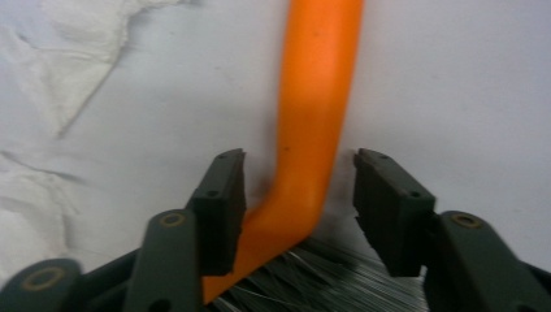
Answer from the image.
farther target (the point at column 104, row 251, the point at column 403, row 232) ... point at column 104, row 251
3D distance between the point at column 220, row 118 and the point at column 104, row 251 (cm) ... 7
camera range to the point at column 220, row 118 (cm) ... 11
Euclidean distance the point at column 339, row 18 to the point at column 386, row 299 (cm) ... 10
